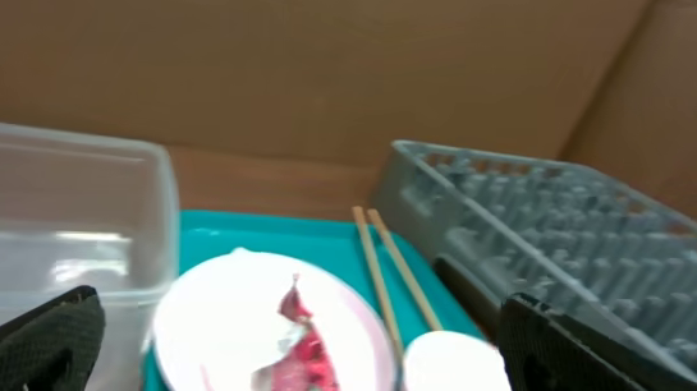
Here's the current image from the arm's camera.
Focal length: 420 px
Prompt: How far apart are the jaw tips and the white plate seen at (241, 281) (inches)? Return JSON.
Response: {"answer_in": 11.4}

